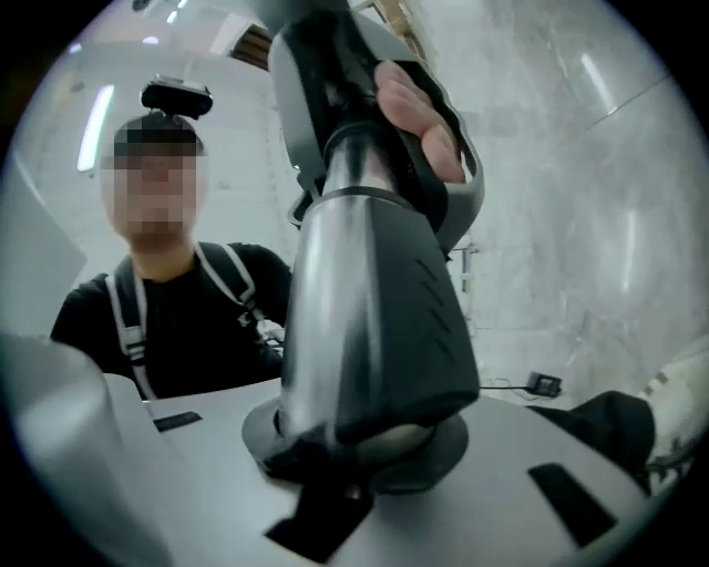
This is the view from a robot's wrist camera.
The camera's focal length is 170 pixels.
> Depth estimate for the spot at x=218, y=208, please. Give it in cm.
About 195.3 cm.
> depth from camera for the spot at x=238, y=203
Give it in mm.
2221 mm.
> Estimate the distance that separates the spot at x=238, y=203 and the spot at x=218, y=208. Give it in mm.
I'd say 358 mm.
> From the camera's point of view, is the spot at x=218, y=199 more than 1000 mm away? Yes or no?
Yes.
